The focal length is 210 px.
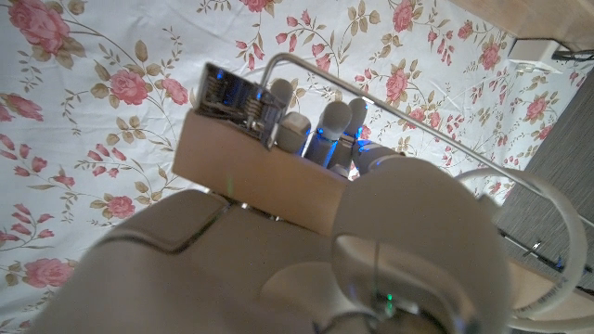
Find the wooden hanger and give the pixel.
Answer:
[251, 181]

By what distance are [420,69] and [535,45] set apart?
12.48 inches

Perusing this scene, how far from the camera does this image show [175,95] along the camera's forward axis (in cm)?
35.3

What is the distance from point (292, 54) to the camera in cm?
37.5

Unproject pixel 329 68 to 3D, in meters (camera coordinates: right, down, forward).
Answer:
(0.057, -0.193, 0.406)

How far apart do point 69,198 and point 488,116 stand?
3.396 feet

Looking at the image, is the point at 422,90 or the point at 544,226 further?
the point at 544,226

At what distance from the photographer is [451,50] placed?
0.475 meters

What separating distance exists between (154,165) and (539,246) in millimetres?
2410

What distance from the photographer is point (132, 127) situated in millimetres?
356

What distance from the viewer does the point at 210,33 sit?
1.078 feet

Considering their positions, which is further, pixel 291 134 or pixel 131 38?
pixel 131 38

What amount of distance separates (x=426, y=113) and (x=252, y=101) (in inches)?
22.23

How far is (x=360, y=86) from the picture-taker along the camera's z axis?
44.3 centimetres

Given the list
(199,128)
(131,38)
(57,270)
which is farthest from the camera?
(57,270)

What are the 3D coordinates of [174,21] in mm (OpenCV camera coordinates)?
(-189, -212, 310)

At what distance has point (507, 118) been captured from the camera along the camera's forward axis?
0.655 meters

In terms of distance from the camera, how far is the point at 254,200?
98 millimetres
